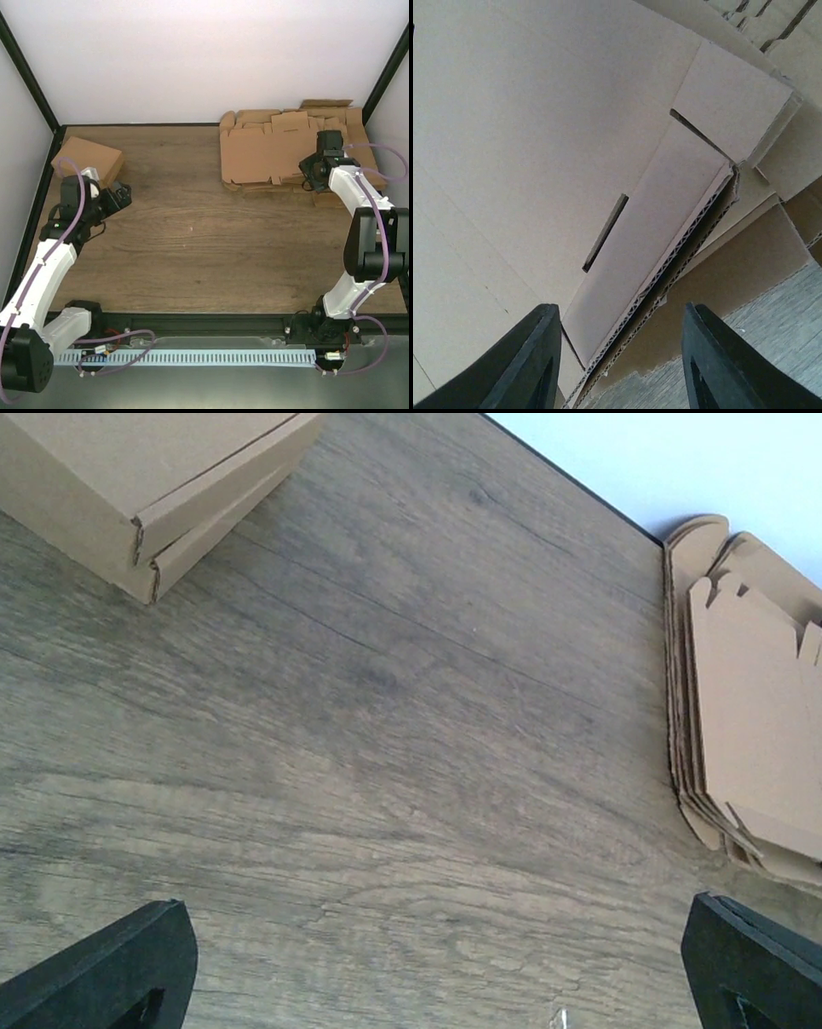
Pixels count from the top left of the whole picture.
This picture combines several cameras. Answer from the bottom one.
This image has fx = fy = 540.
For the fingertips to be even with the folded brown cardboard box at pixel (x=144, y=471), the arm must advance 16.2 cm.
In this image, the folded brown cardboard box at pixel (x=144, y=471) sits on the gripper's left.
